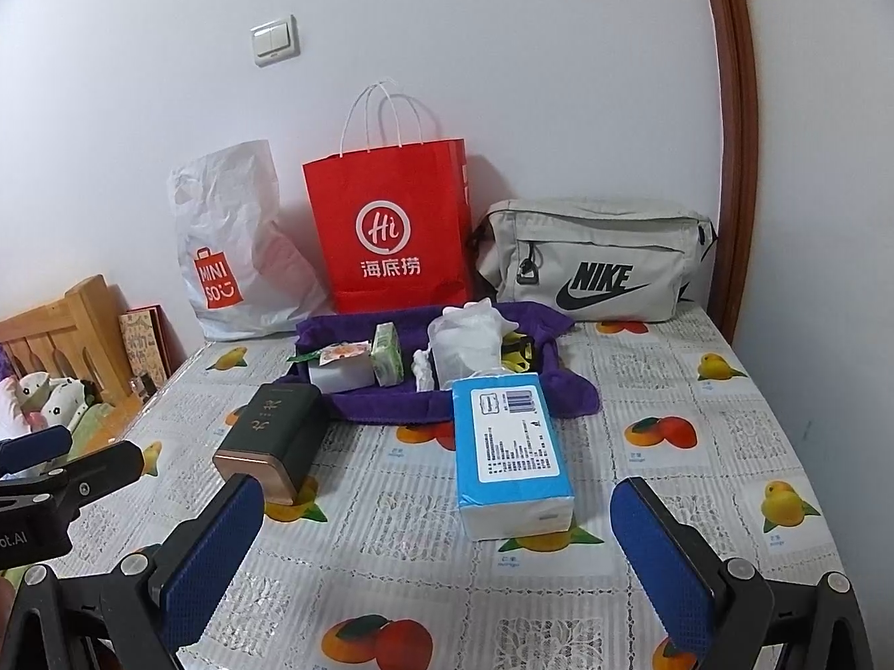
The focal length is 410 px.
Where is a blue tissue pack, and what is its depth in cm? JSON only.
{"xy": [510, 451], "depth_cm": 32.9}
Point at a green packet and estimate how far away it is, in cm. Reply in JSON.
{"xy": [387, 354], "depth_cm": 48.8}
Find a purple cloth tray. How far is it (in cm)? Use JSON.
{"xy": [377, 407], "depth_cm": 44.3}
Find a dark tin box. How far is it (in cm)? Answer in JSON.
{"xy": [277, 437], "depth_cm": 36.6}
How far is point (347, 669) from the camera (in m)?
0.23
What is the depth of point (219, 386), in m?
0.56
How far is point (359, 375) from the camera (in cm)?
50.6
